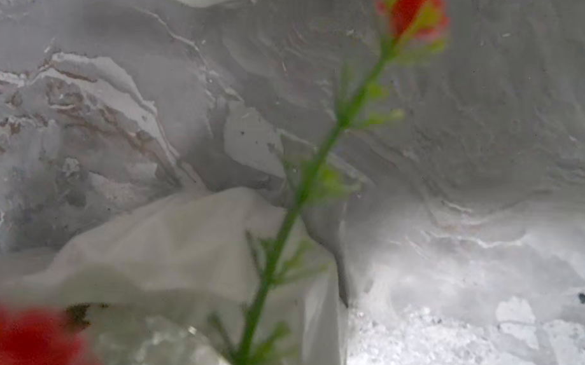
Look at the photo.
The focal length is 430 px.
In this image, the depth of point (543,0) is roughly 5 in.
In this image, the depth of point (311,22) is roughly 6 in.
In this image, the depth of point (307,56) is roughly 6 in.
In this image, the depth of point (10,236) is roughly 8 in.
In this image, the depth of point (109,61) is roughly 7 in.
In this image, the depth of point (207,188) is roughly 7 in.
